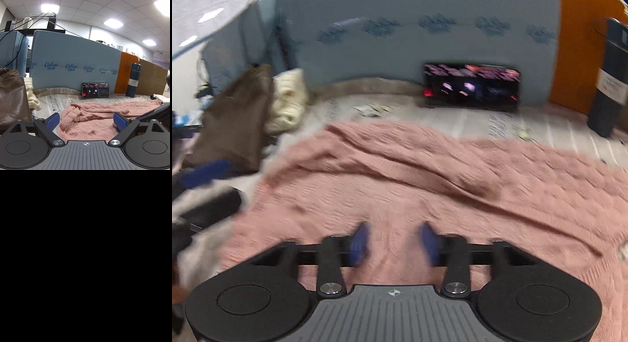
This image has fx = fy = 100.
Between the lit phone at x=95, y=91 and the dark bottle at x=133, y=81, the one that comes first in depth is the lit phone.
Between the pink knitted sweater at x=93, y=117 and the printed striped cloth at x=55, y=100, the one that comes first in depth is the pink knitted sweater.
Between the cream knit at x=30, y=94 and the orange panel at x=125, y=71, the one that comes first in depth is the cream knit.
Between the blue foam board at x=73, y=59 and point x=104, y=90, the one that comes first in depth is the blue foam board at x=73, y=59.
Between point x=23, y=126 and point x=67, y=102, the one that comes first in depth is point x=23, y=126.
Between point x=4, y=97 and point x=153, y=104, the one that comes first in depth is point x=4, y=97.
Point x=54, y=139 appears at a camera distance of 6 centimeters.
